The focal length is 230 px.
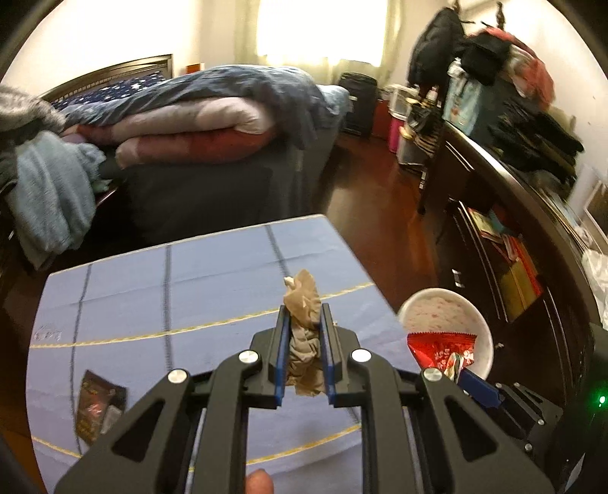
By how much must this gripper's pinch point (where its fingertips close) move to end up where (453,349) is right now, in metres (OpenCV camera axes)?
(0.139, 0.057, 0.044)

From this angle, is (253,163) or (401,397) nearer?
(401,397)

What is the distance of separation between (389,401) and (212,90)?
2.013ft

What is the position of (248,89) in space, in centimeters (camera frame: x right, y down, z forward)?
(-12.7, -36.0, 41.5)

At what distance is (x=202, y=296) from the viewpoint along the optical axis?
0.270 metres

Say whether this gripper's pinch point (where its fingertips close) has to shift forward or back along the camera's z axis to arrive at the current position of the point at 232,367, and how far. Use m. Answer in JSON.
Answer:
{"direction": "back", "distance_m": 0.062}

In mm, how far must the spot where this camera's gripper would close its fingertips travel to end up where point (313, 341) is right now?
28

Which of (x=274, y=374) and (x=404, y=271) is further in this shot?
(x=404, y=271)

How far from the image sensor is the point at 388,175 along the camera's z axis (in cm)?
176.1

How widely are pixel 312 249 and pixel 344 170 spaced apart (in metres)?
1.541

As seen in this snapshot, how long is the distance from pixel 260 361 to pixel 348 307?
0.219 meters

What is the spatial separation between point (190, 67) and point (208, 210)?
290.0cm

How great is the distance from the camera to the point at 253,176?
535mm

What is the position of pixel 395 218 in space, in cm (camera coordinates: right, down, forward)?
(54.4, -20.6, 133.9)

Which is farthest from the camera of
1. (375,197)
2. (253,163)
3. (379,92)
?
(379,92)

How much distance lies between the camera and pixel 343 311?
274mm

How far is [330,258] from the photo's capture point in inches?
13.28

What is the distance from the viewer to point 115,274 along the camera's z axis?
27.3cm

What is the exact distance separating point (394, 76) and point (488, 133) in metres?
2.179

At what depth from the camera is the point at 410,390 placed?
2.42 inches

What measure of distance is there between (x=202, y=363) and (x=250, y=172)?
1.465 ft

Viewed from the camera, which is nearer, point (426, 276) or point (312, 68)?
point (426, 276)

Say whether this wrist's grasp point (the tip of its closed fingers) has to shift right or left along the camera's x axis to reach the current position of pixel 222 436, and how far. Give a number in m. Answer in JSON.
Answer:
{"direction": "left", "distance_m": 0.020}

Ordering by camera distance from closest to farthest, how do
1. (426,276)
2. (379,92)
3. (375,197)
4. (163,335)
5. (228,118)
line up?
(163,335)
(228,118)
(426,276)
(375,197)
(379,92)

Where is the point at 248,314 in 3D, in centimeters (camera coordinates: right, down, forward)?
(-6.7, 7.3, 26.1)

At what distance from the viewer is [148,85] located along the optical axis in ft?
4.425

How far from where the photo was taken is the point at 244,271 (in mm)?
306
